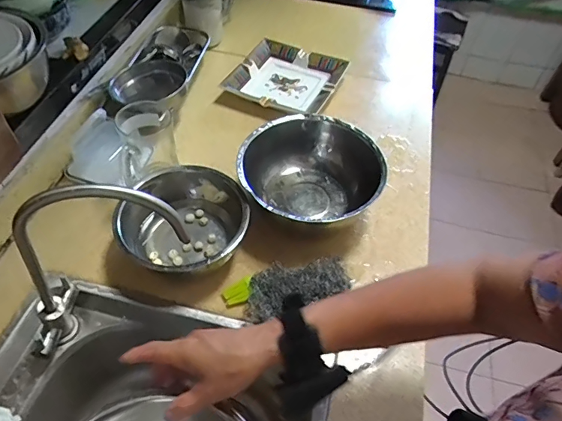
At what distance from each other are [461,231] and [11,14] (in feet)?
4.634

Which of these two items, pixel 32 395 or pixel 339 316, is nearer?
pixel 339 316

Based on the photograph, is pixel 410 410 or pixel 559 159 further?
pixel 559 159

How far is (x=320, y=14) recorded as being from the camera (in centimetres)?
101.6

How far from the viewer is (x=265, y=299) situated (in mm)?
531

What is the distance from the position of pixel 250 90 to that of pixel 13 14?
38.2 cm

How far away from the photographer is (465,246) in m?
1.519

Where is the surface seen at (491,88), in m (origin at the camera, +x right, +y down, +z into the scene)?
(1.013, -0.591, 2.043)

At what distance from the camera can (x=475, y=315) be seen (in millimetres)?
362

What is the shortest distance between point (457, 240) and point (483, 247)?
0.108 metres

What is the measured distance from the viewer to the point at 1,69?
0.531m

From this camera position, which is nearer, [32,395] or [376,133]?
[32,395]

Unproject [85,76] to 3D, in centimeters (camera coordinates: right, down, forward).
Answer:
(-33.0, -22.6, 71.5)

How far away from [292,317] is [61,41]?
2.062 ft

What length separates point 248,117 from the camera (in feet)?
2.508

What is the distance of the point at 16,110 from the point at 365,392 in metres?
0.598

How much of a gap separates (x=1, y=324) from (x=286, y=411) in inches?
15.37

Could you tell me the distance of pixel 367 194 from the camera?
0.621 meters

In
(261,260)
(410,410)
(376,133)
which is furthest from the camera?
(376,133)

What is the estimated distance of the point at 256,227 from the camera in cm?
59.9

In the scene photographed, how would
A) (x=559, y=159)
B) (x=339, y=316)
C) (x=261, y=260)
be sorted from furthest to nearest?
(x=559, y=159)
(x=261, y=260)
(x=339, y=316)

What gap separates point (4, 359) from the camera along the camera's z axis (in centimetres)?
49.5

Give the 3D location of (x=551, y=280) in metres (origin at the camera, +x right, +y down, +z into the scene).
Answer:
(0.187, 0.049, 0.293)
